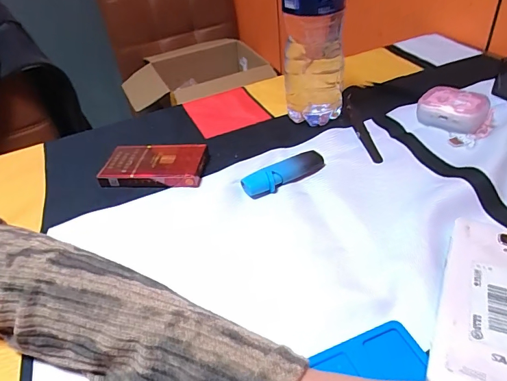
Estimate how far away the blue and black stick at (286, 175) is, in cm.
37.4
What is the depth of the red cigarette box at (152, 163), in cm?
40.1
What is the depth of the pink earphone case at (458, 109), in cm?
41.3
